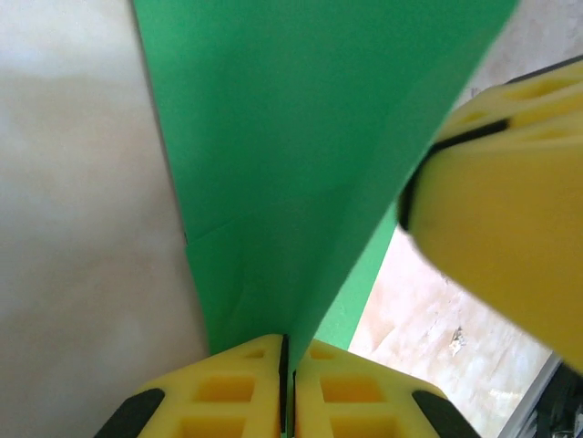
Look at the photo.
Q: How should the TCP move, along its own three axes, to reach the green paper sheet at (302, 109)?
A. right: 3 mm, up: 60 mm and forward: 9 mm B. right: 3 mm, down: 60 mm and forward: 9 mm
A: A
